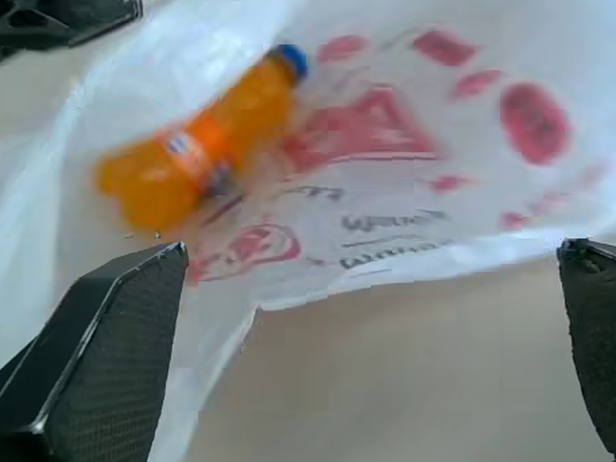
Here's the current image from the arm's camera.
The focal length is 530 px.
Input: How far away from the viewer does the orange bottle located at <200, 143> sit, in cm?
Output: Around 27.0 cm.
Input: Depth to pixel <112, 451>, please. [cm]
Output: The depth is 6.8 cm.
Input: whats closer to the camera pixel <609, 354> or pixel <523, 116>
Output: Pixel <609, 354> is the nearer one.
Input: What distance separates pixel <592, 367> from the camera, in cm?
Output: Looks like 8.6 cm.
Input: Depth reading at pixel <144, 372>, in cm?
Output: About 7.9 cm from the camera.
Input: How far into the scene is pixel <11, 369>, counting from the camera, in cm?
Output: Approximately 6.6 cm.
